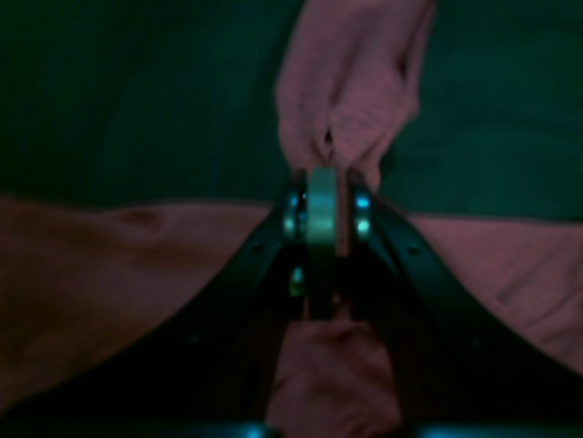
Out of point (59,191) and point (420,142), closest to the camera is point (420,142).
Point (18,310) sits 18.9 centimetres from the camera.
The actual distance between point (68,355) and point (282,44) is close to 19.3 centimetres.
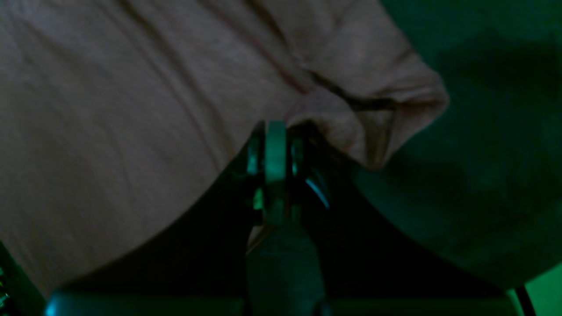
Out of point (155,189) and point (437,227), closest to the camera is point (437,227).
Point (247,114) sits 15.1 centimetres from the camera.
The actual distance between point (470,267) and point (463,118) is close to 9.1 centimetres.
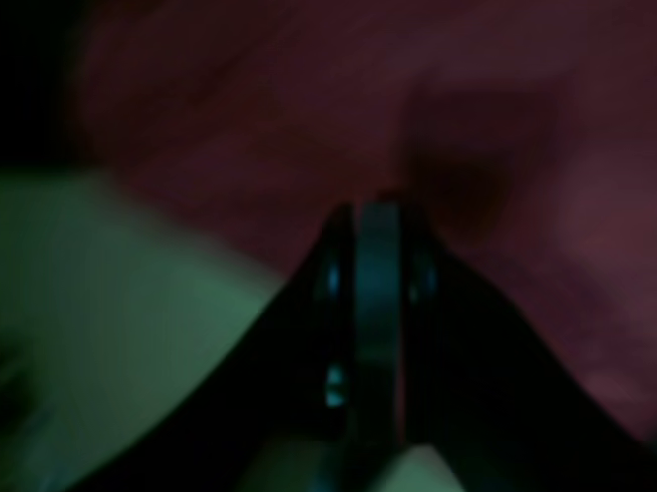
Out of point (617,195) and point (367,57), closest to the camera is point (617,195).
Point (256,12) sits 18.9 centimetres from the camera.
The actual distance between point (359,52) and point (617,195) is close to 8.7 centimetres.
